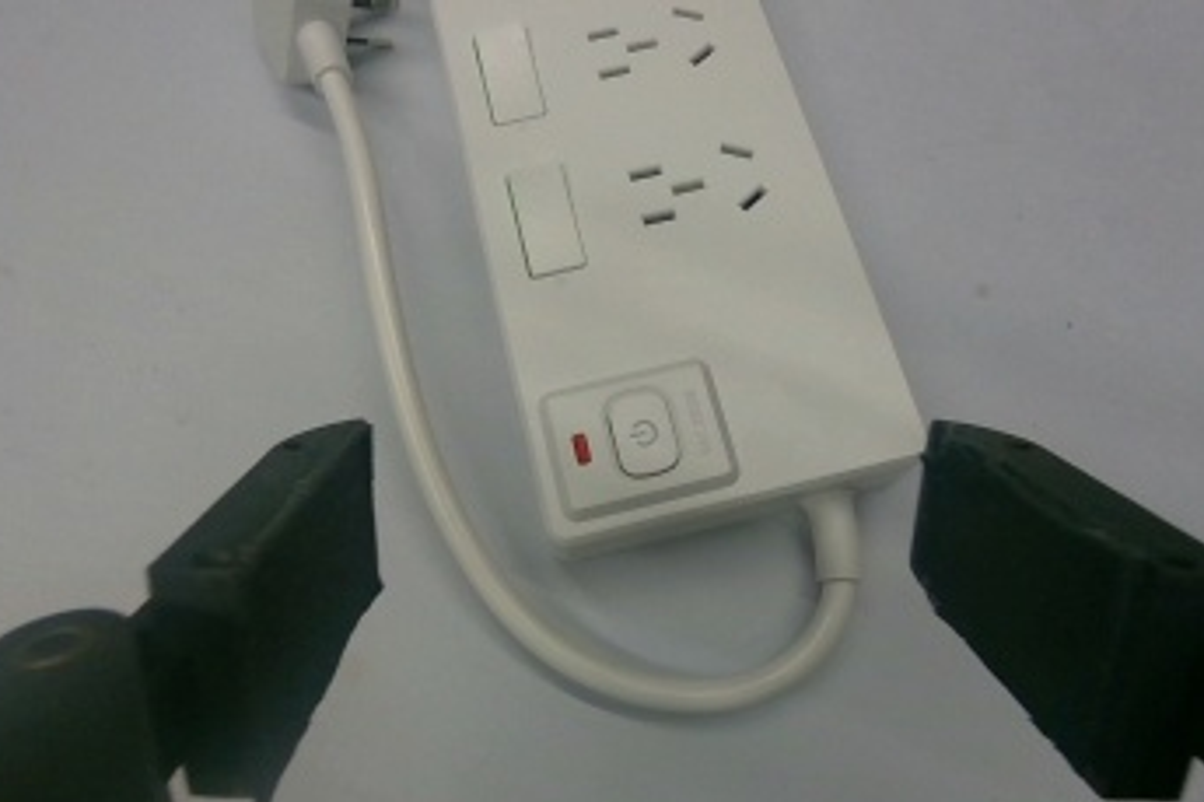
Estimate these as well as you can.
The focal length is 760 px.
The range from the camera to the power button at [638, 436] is 16 cm.
